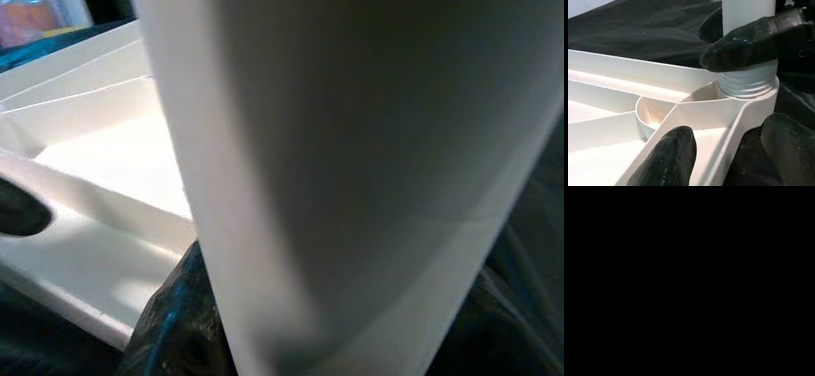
depth of point <742, 103>
[cm] Tell me briefly.

Point <742, 103> sits 16.4 centimetres from the camera.

What's the depth to the grey threaded collar at pixel <747, 84>? [cm] Answer in a sentence.

The distance from the camera to the grey threaded collar at pixel <747, 84> comes out to 15.9 centimetres.

Let me know the depth of point <657, 90>. [cm] Answer in a sentence.

The estimated depth of point <657, 90> from the camera is 23.3 centimetres.

distance from the grey threaded collar at pixel <747, 84> to point <635, 5>? [cm] Answer in a sentence.

The actual distance between the grey threaded collar at pixel <747, 84> and point <635, 5> is close to 40.2 centimetres.

